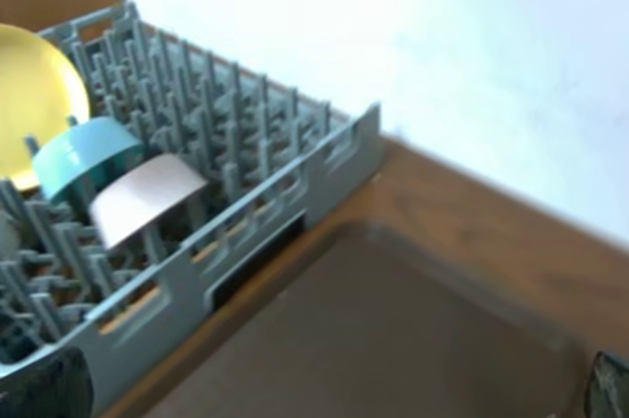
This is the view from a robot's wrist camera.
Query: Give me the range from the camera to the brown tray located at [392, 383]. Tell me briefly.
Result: About 45.0 centimeters from the camera.
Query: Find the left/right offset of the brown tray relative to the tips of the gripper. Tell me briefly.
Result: That's 5.3 centimeters to the right.
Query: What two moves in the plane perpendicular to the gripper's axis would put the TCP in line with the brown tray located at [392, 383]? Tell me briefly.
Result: Move 5.3 centimeters to the right and 25.7 centimeters down.
